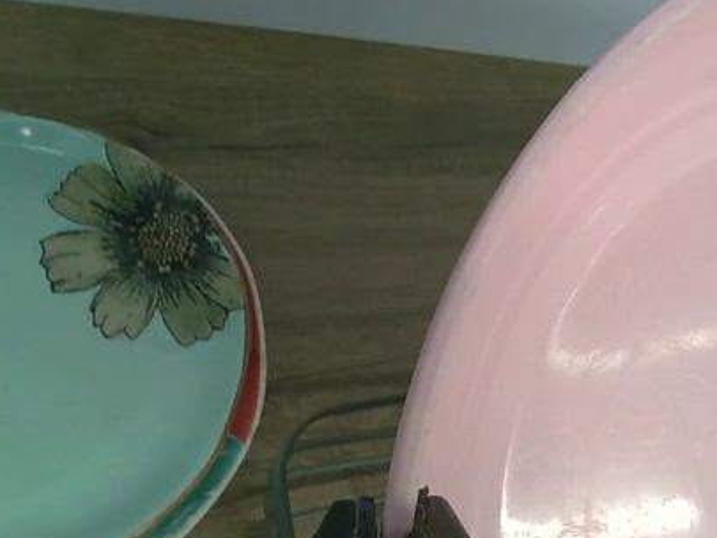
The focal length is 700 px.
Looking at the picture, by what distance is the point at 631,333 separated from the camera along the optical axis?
12.0cm

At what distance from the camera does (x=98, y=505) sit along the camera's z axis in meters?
0.27

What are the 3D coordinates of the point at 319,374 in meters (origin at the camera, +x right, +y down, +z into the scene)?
(-0.020, 0.054, 0.354)

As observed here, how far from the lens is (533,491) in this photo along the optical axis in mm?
112

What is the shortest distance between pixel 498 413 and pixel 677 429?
3.8 centimetres

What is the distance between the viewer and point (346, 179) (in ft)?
1.35

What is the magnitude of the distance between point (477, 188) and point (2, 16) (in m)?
0.29

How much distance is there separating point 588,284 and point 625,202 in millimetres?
15

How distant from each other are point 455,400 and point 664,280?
0.05 metres

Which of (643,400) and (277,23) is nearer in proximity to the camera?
(643,400)

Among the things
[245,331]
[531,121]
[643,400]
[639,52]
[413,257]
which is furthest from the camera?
[531,121]

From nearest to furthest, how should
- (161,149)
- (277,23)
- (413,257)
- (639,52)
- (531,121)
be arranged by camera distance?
1. (639,52)
2. (161,149)
3. (413,257)
4. (277,23)
5. (531,121)

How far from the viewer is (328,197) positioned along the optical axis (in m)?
0.40

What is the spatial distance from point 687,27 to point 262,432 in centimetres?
27.3

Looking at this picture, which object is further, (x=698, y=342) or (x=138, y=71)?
(x=138, y=71)

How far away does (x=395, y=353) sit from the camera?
1.231 ft

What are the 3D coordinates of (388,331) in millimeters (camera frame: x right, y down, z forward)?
(17, 34, 379)

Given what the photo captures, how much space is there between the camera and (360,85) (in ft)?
1.47

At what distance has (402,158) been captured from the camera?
0.43 metres

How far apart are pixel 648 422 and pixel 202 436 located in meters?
0.21

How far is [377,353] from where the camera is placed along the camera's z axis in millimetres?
372

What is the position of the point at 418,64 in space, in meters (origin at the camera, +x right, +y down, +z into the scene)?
(0.041, -0.139, 0.476)
